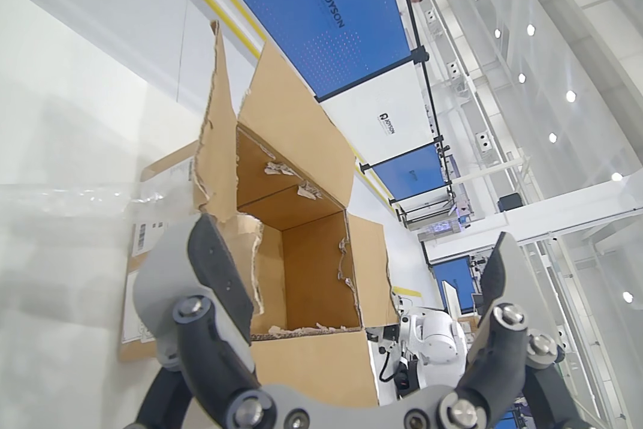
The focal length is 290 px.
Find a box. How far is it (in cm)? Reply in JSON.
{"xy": [272, 174], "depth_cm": 43.1}
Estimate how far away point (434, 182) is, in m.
4.59
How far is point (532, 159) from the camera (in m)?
7.25
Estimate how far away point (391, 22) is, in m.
2.12
